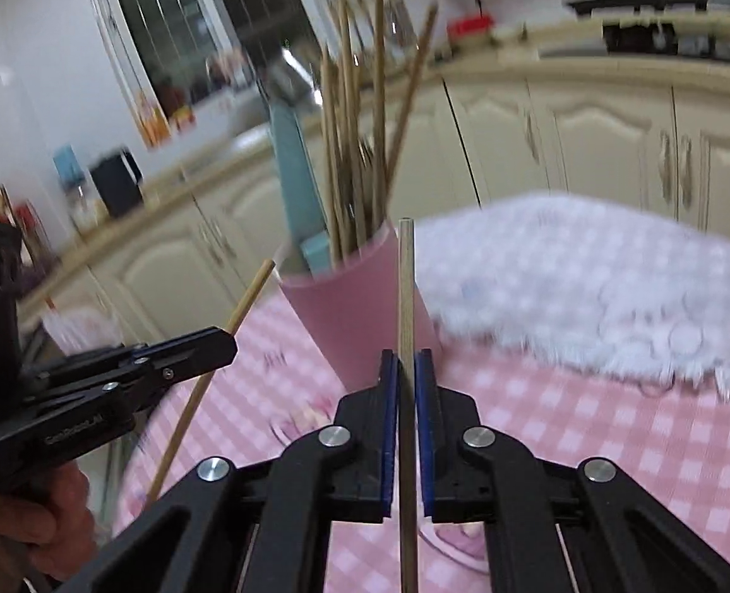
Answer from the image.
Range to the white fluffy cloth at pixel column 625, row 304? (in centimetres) 22.9
